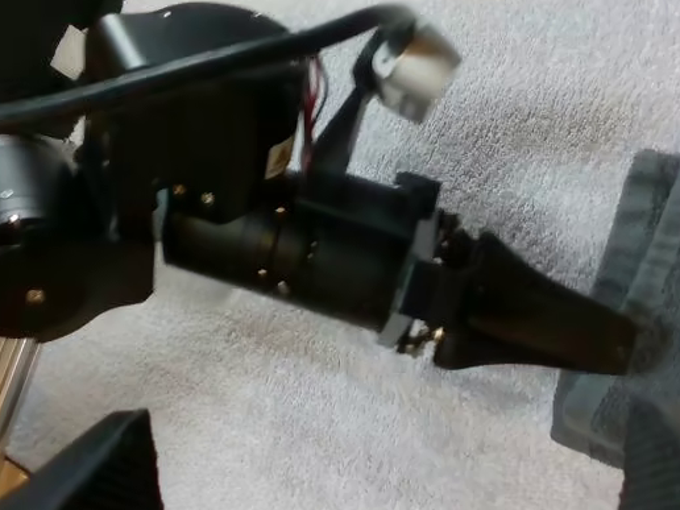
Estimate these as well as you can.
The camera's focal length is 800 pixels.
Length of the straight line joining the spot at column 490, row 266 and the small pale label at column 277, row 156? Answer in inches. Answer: about 3.6 inches
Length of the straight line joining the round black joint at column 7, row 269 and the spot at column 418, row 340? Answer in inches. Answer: about 5.9 inches
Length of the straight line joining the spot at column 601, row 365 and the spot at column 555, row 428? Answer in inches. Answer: about 2.4 inches
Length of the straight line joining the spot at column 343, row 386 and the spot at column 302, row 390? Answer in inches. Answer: about 1.2 inches
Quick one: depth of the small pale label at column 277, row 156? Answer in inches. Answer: about 10.4 inches
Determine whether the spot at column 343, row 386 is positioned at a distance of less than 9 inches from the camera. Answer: nope
